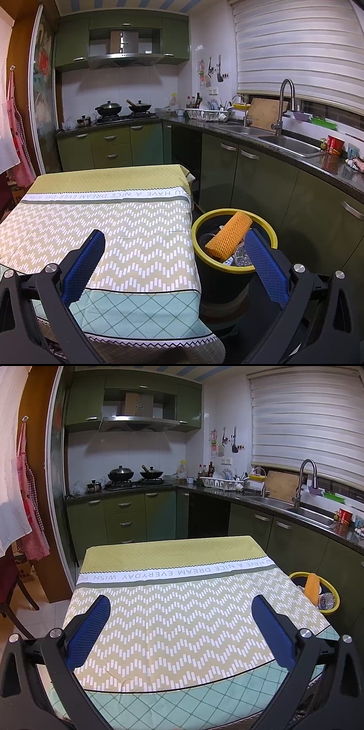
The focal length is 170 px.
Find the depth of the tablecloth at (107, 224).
37.2 centimetres.
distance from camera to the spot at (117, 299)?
20.8 centimetres.
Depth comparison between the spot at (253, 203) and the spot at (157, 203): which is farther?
The spot at (253, 203).
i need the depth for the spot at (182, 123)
150.9 centimetres.
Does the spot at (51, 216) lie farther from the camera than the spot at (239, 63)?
No.
